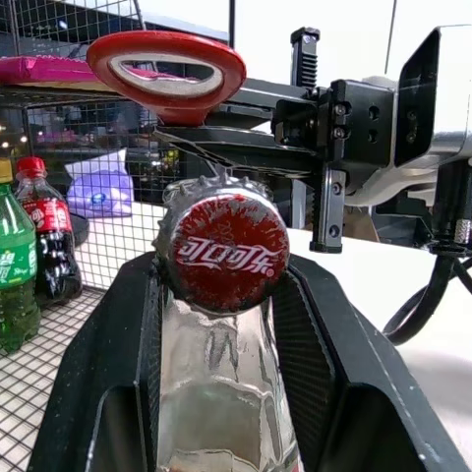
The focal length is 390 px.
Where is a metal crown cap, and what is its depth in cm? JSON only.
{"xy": [222, 243], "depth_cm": 7.9}
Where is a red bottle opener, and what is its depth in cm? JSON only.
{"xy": [181, 100], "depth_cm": 12.2}
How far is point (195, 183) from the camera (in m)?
0.09
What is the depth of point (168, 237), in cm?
8.2
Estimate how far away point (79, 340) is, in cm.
6.6
